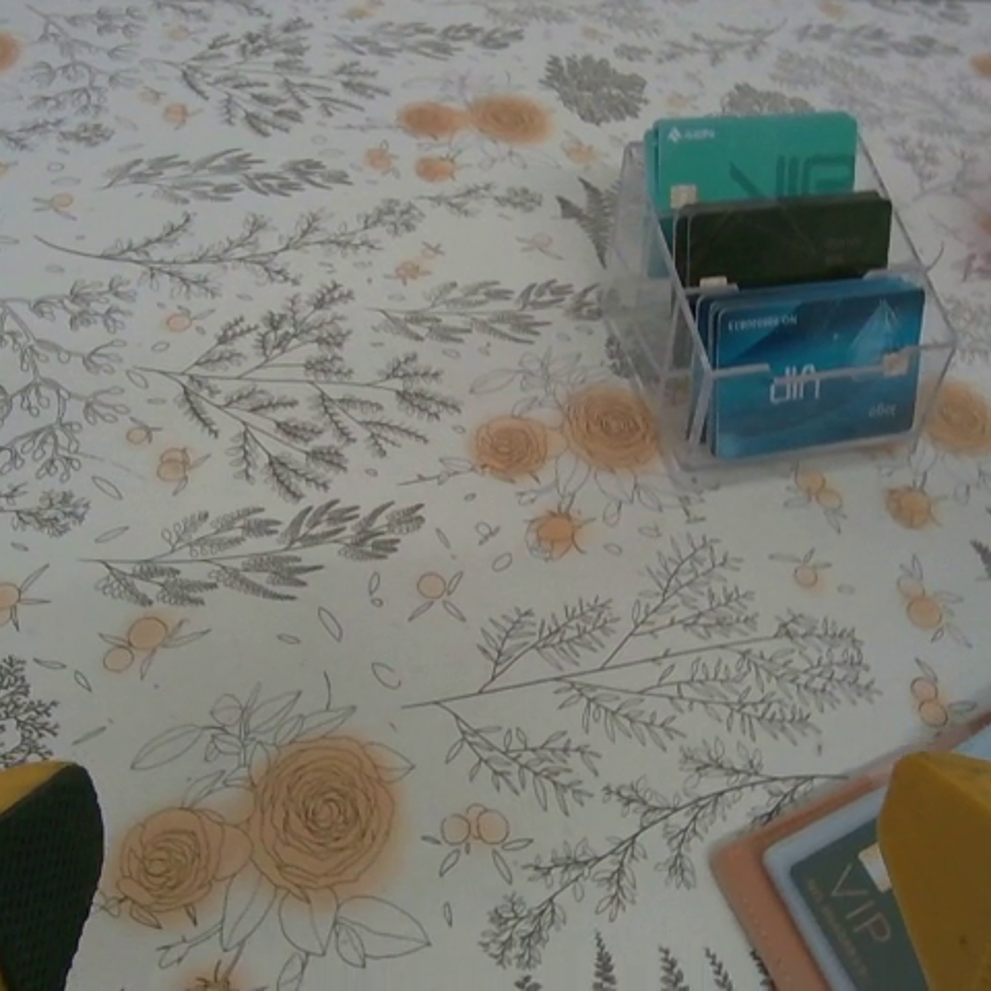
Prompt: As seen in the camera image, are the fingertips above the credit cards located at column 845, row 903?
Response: Yes.

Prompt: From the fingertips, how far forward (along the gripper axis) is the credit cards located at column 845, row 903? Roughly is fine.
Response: 8 cm.

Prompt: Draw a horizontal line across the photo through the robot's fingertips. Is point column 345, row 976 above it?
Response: No.

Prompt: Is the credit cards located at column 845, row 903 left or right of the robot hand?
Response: Right.

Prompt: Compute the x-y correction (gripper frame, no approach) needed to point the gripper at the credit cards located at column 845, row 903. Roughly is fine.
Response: 10 cm right / 12 cm down.

